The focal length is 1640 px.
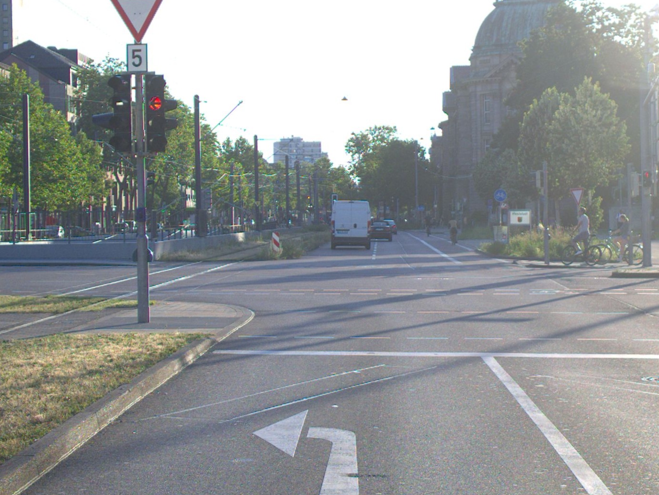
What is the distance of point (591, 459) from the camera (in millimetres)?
10160

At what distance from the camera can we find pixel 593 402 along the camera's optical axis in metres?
13.5

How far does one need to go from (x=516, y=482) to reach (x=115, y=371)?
6645 mm

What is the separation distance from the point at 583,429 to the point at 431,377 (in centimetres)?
408

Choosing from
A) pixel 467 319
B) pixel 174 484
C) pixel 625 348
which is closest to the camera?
pixel 174 484

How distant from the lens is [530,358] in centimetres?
1775

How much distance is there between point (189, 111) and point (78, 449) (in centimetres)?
1346

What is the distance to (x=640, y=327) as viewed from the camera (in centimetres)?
2288

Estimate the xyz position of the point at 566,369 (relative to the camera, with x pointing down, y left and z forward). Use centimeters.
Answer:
(122, -240, 1655)

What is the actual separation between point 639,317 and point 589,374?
9.40 metres

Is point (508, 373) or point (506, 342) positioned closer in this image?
point (508, 373)

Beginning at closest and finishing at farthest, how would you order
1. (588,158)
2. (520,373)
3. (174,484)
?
(174,484)
(520,373)
(588,158)

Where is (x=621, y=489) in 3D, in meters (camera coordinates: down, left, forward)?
(1.33, -1.62, 9.05)

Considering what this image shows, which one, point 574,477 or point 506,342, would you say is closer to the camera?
point 574,477

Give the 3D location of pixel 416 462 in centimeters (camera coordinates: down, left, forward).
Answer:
(132, -54, 1020)

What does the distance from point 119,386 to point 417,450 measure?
12.1 feet

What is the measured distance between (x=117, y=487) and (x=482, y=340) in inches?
454

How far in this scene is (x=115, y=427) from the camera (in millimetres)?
11367

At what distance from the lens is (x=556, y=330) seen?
21.8 metres

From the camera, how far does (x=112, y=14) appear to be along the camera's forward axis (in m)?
23.1

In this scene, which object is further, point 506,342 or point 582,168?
point 582,168

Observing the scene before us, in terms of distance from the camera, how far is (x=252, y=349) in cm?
1868

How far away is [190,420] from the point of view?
12029mm
